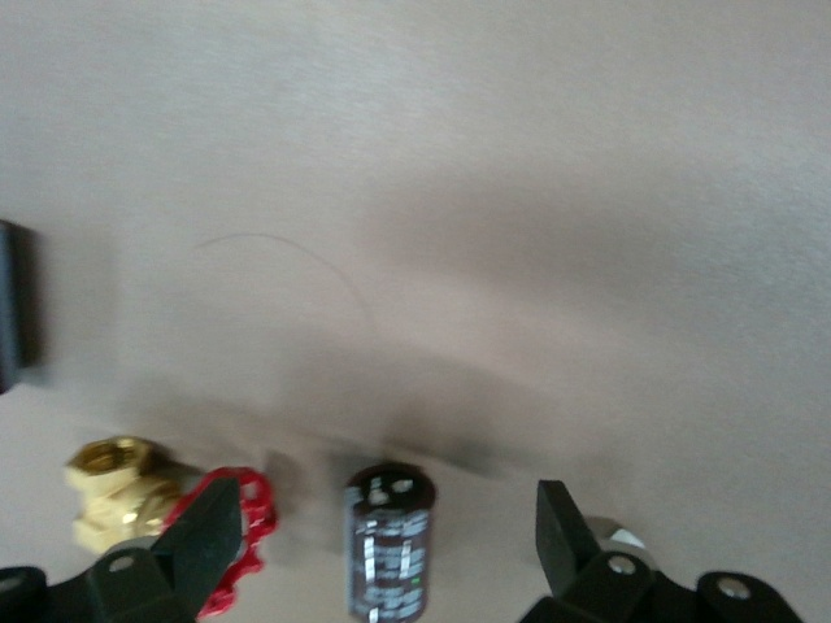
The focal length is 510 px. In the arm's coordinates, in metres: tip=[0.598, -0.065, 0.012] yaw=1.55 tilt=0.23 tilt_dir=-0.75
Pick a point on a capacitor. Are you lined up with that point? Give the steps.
Capacitor: at (387, 549)
Going straight down, the gripper lands at: (388, 507)
Offset right in the image: about 0.002 m
Offset up in the image: about -0.006 m
Image right, in the arm's axes = (cos(yaw), sin(yaw)) = (cos(1.55), sin(1.55)) = (0.021, 1.000)
Image up, in the arm's axes = (-sin(yaw), cos(yaw)) = (-1.000, 0.021)
Move = offset right * image right + offset up * image up = 0.002 * (0.021, 1.000) + (-0.006) * (-1.000, 0.021) = (0.006, 0.002) m
New position = tip + move = (0.598, -0.065) + (0.006, 0.002) = (0.604, -0.063) m
Distance to move = sqrt(0.006^2 + 0.002^2) = 0.006 m
Lined up (within 0.02 m)? 0.006 < 0.02, so yes
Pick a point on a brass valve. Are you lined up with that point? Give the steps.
Brass valve: at (118, 499)
Going straight down, the gripper lands at: (388, 507)
Offset right in the image: about -0.094 m
Offset up in the image: about -0.002 m
Image right, in the arm's axes = (cos(yaw), sin(yaw)) = (cos(1.55), sin(1.55)) = (0.021, 1.000)
Image up, in the arm's axes = (-sin(yaw), cos(yaw)) = (-1.000, 0.021)
Move = offset right * image right + offset up * image up = -0.094 * (0.021, 1.000) + (-0.002) * (-1.000, 0.021) = (0.000, -0.094) m
New position = tip + move = (0.598, -0.065) + (0.000, -0.094) = (0.598, -0.159) m
Distance to move = sqrt(0.000^2 + (-0.094)^2) = 0.094 m
Lined up (within 0.02 m)? 0.094 >= 0.02, so no
